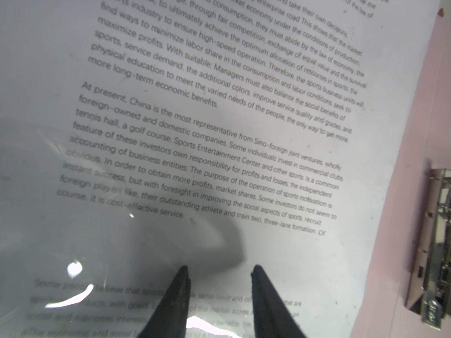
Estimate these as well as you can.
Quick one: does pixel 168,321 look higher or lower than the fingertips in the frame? In the frame, pixel 168,321 appears lower than the fingertips.
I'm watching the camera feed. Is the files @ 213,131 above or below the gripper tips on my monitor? The files @ 213,131 appears above the gripper tips in the 2D image.
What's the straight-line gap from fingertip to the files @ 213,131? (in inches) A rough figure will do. I estimate 3 inches.
